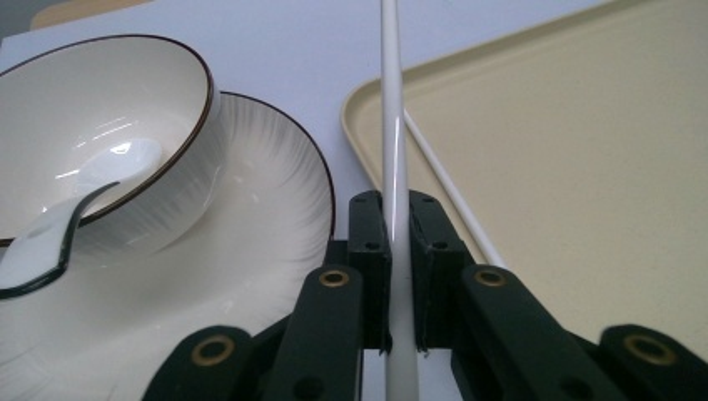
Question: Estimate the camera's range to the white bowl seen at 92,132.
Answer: 0.184m

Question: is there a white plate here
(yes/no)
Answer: yes

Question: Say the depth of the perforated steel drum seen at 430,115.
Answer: not in this picture

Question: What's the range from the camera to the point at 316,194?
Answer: 0.178m

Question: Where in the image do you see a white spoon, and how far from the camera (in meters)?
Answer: 50,239, 0.099m

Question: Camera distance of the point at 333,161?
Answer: 0.214m

